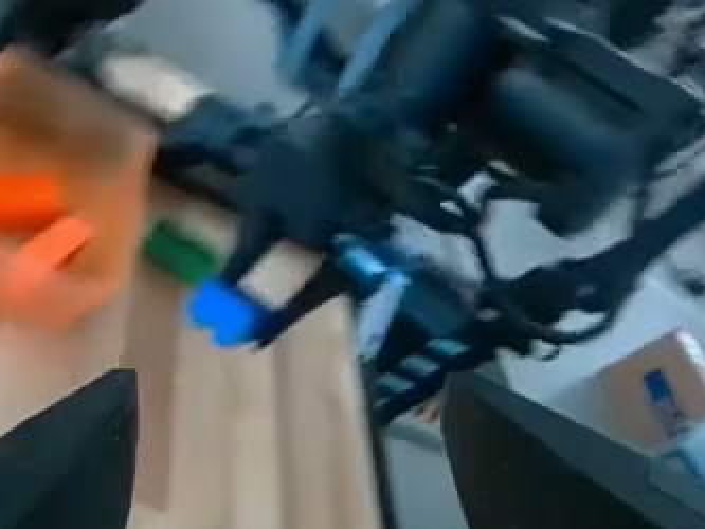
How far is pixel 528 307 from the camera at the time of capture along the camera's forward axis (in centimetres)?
82.4

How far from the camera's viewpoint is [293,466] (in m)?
0.506

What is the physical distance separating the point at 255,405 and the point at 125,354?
0.110 metres

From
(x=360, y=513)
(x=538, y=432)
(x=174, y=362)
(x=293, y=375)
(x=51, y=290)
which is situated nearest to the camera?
(x=538, y=432)

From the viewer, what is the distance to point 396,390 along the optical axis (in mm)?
856

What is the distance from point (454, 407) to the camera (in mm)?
106

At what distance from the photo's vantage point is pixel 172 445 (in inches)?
17.42

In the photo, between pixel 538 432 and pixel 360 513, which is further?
pixel 360 513

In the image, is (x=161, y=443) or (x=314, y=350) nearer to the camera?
(x=161, y=443)

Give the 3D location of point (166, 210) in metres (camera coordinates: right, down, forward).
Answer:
(-0.164, -0.047, 0.586)

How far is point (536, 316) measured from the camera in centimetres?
82.2

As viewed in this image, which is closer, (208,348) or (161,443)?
(161,443)

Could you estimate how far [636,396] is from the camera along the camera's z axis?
292.8cm

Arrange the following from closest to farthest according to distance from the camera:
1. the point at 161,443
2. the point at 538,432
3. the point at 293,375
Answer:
the point at 538,432
the point at 161,443
the point at 293,375

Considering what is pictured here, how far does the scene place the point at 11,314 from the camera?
16.10 inches

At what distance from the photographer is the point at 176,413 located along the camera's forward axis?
0.460 meters

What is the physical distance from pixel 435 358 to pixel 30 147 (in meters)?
0.505

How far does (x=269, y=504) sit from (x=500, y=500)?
0.408m

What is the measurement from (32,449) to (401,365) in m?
0.763

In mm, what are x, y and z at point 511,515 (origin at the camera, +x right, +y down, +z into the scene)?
(20, 32, 90)

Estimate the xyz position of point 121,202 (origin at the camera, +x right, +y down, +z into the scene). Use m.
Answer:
(-0.167, -0.045, 0.479)

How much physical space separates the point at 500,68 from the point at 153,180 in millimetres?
367

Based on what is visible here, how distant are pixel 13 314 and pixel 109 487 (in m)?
0.377
